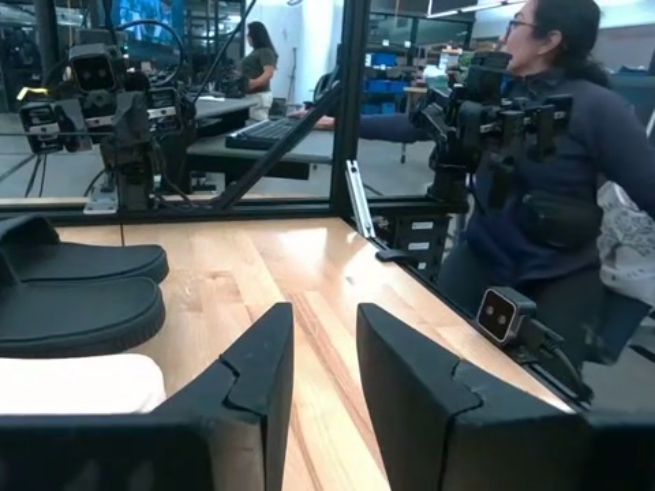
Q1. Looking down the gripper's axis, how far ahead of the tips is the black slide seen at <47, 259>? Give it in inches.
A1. approximately 11.0 inches

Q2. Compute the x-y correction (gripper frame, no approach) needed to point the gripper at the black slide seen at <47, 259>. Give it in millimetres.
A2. left by 233 millimetres / down by 91 millimetres

